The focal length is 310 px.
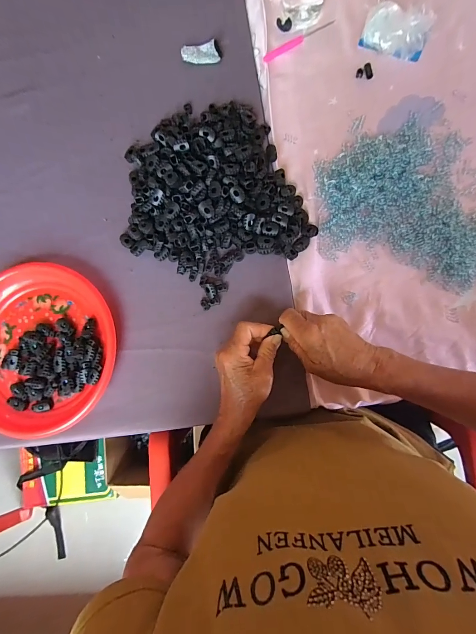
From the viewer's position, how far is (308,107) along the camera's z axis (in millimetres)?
432

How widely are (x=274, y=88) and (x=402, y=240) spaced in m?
0.280

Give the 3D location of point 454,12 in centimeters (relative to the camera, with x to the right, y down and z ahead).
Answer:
(29.3, -41.3, 41.5)

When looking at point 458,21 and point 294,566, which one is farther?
point 458,21

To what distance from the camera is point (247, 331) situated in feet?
1.138

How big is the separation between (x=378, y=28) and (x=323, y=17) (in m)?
0.091

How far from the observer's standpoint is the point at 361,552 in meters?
0.198

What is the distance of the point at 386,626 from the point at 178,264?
37.6 centimetres

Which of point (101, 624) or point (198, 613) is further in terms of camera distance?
point (101, 624)

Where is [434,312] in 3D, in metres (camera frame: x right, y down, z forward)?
(0.248, -0.006, 0.388)

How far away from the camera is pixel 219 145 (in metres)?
0.411

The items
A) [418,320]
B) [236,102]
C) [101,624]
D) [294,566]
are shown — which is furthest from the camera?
[236,102]

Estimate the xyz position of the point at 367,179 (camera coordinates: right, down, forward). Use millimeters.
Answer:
(164, -174, 388)

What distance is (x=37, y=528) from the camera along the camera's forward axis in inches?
36.95

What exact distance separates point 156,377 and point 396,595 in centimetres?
32.7

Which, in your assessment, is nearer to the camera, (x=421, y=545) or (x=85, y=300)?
(x=421, y=545)

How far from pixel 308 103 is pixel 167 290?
329mm

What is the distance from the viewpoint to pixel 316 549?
20.4 cm

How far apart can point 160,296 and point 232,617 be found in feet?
1.094

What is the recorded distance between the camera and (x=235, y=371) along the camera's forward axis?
0.329 m

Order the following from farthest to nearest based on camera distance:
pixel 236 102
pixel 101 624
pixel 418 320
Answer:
1. pixel 236 102
2. pixel 418 320
3. pixel 101 624

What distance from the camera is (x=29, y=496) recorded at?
2.935 feet

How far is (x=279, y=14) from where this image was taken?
1.450ft
